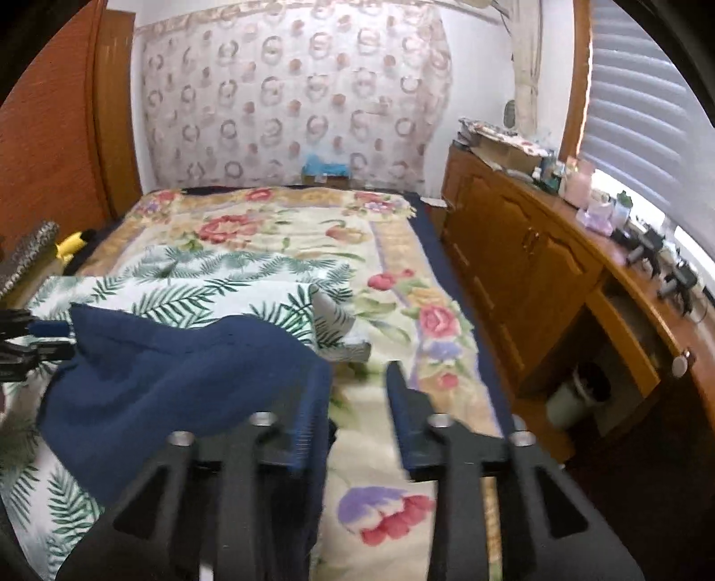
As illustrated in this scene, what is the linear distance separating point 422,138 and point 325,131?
26.75 inches

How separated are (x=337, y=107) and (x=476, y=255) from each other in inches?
52.50

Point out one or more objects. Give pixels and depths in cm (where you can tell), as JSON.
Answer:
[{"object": "trash bin", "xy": [577, 398], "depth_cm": 80.6}, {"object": "wooden cabinet", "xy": [527, 268], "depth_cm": 100.5}, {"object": "floral bedspread", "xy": [402, 277], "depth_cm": 80.3}, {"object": "patterned curtain", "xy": [291, 98], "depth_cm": 148.9}, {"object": "garment", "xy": [170, 385]}]

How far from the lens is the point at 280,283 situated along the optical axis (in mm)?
313

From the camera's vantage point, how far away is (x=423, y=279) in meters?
0.80

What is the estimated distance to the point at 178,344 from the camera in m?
0.17

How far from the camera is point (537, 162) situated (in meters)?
1.10

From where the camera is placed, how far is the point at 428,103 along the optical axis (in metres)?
1.50

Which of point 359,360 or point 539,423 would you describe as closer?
point 359,360

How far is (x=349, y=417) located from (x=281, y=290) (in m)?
0.28

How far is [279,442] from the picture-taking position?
7.4 centimetres

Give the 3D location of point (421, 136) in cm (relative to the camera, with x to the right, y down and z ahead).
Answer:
(49.9, -112.6, 166.4)

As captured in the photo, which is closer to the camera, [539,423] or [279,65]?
[539,423]

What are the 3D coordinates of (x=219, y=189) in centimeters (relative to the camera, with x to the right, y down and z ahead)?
(-69.2, -56.8, 126.3)

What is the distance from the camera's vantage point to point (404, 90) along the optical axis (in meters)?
1.44

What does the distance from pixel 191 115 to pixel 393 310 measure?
201.4 cm

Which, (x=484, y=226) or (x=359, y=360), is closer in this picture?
(x=359, y=360)

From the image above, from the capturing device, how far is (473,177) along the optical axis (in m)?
1.45
